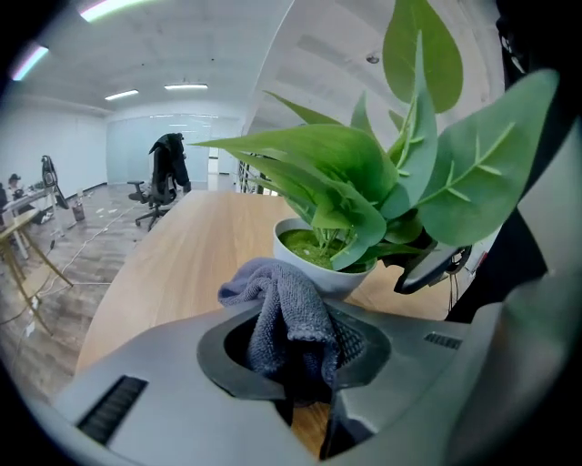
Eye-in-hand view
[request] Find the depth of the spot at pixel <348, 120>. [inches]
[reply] 157.2
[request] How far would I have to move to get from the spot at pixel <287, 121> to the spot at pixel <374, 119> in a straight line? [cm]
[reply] 337.8
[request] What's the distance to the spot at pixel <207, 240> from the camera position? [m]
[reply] 0.267
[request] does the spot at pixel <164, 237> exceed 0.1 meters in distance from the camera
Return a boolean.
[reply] true
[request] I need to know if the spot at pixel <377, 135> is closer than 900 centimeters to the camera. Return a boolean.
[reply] true
